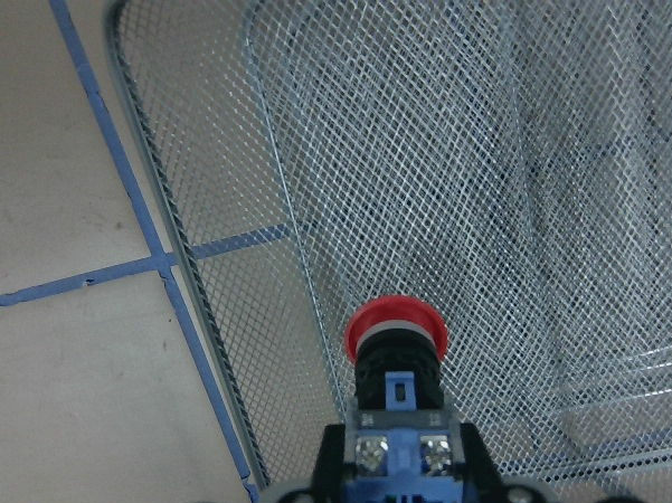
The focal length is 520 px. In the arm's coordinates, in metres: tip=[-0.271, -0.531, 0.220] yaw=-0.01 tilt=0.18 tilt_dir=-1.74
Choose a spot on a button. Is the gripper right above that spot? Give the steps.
Button: at (394, 337)
Where the gripper would land: (385, 269)
Offset right in the image ≈ 0.000 m
Offset up in the image ≈ 0.027 m, after correcting for the viewing angle (in raw pixels, the point is below the landing spot)
Image right, in the arm's axes = (cos(yaw), sin(yaw)) = (cos(-0.01), sin(-0.01)) = (1.000, -0.010)
Image up, in the arm's axes = (-sin(yaw), cos(yaw)) = (0.010, 1.000)
Move = offset right × image right + offset up × image up = 0.000 × (1.000, -0.010) + 0.027 × (0.010, 1.000) = (0.000, 0.027) m
New position = tip + move = (-0.271, -0.531) + (0.000, 0.027) = (-0.271, -0.504) m
Length of the move = √(0.000² + 0.027²) = 0.027 m
Lined up (within 0.02 m)? 0.027 ≥ 0.02, so no
